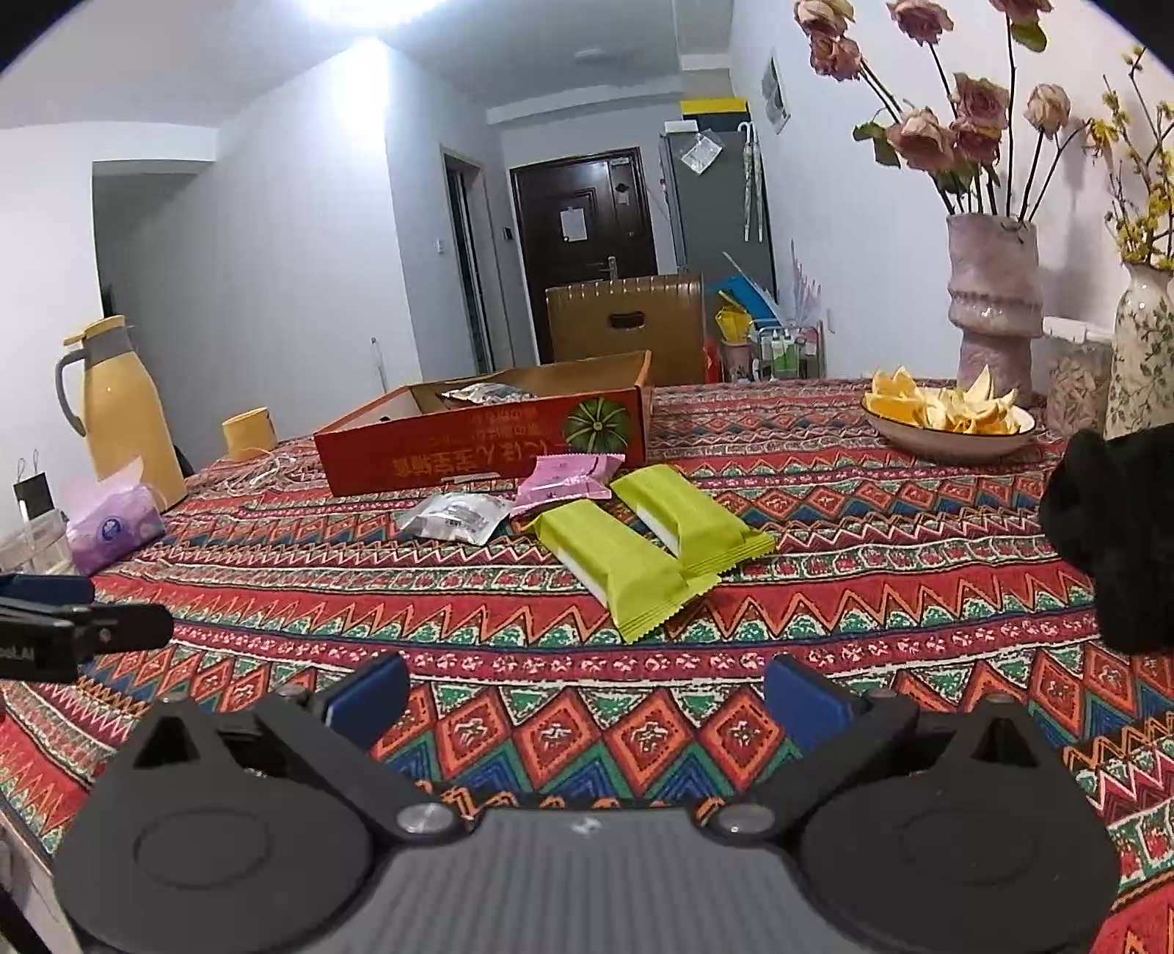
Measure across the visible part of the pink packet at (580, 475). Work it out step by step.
True span ≈ 8.1 cm
Edges: (517, 487), (617, 469)
Apparent span = √((617 − 517)² + (487 − 469)²) = 102 px
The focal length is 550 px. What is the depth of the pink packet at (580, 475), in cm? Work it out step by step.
Depth = focal length × true span / apparent span = 550 × 8.1 / 102 = 43.7 cm
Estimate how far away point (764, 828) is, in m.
0.054
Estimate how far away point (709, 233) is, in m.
2.708
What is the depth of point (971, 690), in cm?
18.0
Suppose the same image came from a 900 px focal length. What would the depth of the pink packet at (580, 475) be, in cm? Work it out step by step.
Depth = focal length × true span / apparent span = 900 × 8.1 / 102 = 71.5 cm
